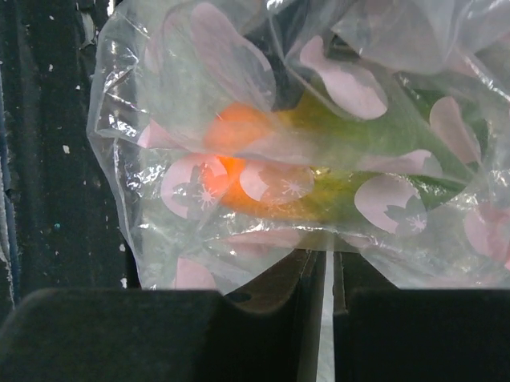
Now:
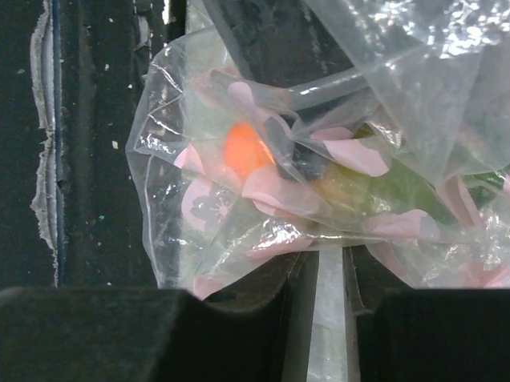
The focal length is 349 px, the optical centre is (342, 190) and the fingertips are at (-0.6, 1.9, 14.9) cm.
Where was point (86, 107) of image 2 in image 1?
[31, 111]
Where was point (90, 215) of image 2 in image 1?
[44, 224]
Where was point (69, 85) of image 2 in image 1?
[10, 87]
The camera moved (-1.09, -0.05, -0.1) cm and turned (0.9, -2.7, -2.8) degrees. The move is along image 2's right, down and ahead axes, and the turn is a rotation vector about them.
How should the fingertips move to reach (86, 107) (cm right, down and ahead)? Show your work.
In image 1: (31, 111)
Lens distortion: small
With the camera's turn undone = (31, 111) rotated by (-0.9, 2.7, 2.8) degrees = (64, 106)
Disparity in x = 64 - 86 = -22 px
Pixels from centre = 64 - 342 = -278 px
Depth = (focal length * move right - pixels from centre * move ahead) / disparity = (349 * (-1.09) - (-278) * (-0.1)) / (-22) = (-380.41 - 27.8) / (-22) = -408.21 / (-22) = 18.6 cm
Right of the camera ~ -13.9 cm
Down from the camera ~ -4.5 cm
Offset = (right, down, depth) - fingertips = (-13.9, -4.5, 18.6) - (-0.6, 1.9, 14.9) = (-13.3, -6.4, 3.7) cm
Between the fingers? no
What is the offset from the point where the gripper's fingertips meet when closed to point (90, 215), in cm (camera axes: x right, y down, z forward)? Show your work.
In image 1: (44, 224)
Lens distortion: small
With the camera's turn undone = (44, 224) rotated by (-0.9, 2.7, 2.8) degrees = (70, 214)
Disparity in x = 70 - 90 = -20 px
Pixels from centre = 70 - 342 = -272 px
Depth = (focal length * move right - pixels from centre * move ahead) / disparity = (349 * (-1.09) - (-272) * (-0.1)) / (-20) = (-380.41 - 27.2) / (-20) = -407.61 / (-20) = 20.4 cm
Right of the camera ~ -14.9 cm
Down from the camera ~ 1.5 cm
Offset = (right, down, depth) - fingertips = (-14.9, 1.5, 20.4) - (-0.6, 1.9, 14.9) = (-14.3, -0.4, 5.5) cm
Between the fingers? no
